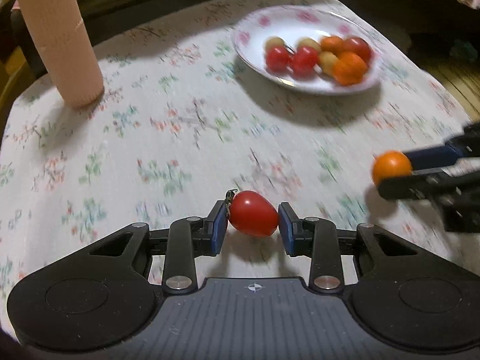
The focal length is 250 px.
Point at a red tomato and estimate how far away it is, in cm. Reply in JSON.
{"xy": [253, 213], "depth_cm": 14.6}
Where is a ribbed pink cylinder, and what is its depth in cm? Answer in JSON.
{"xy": [54, 27], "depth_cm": 16.2}
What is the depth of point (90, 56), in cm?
22.7
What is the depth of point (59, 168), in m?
0.20
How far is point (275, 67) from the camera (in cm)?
26.7
